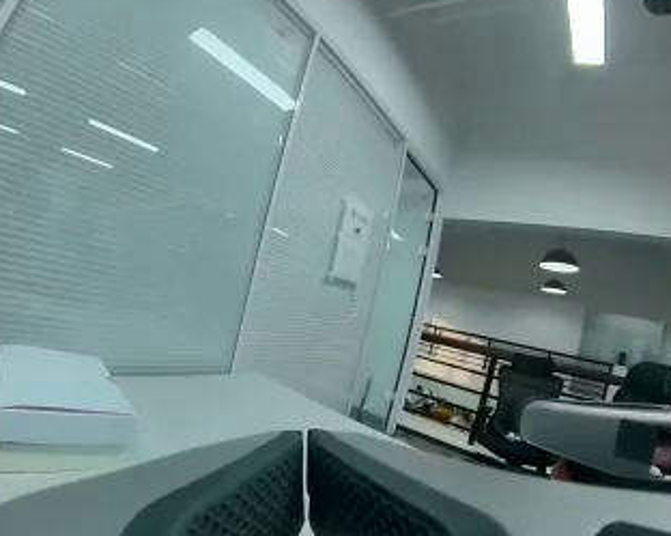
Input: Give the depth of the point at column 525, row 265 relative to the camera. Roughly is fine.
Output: 446 centimeters
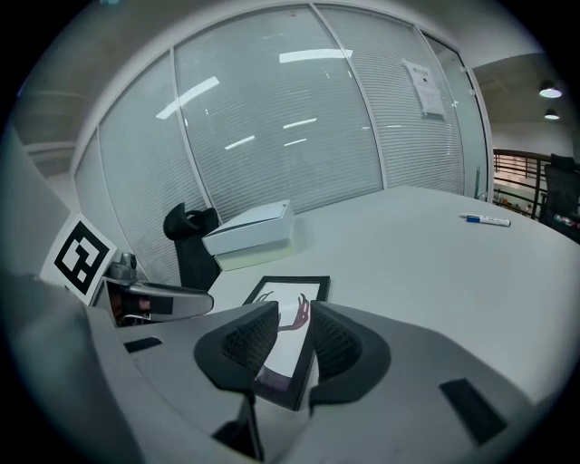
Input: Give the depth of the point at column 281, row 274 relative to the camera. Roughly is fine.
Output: 32 centimeters
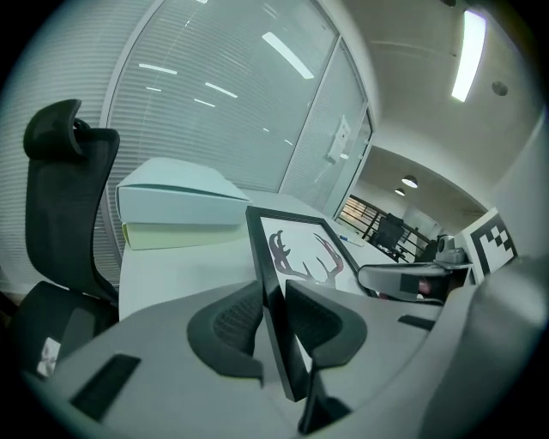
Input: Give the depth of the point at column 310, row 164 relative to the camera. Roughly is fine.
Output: 119 centimeters
